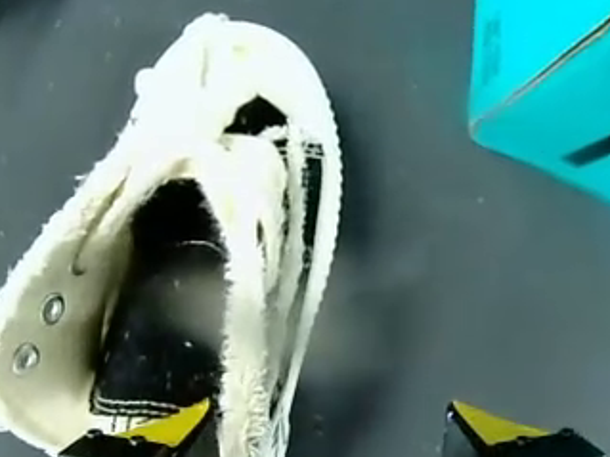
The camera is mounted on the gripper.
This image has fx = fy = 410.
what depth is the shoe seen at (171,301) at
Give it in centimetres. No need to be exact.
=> 12 cm
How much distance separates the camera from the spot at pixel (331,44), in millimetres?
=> 213 mm
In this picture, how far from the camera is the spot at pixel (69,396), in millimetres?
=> 112 mm
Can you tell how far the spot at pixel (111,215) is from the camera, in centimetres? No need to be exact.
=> 11 cm
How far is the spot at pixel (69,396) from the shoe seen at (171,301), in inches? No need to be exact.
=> 2 in
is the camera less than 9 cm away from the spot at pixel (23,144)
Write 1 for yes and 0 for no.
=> 0
